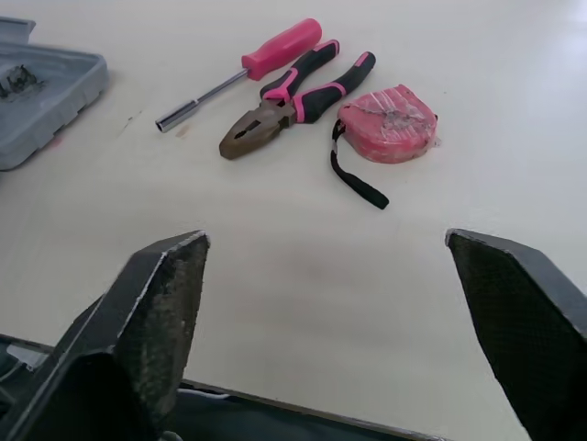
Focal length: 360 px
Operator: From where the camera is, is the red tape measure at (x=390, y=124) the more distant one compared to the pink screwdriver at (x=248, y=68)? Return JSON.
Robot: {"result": false}
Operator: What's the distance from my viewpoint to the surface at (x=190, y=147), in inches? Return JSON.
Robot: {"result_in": 9.5}
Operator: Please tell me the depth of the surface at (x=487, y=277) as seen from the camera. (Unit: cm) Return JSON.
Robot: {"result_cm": 8.1}
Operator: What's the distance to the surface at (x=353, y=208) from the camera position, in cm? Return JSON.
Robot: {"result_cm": 20.6}
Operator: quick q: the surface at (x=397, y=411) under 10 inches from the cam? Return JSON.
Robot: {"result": true}
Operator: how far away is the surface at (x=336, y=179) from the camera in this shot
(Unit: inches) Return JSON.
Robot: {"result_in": 8.7}
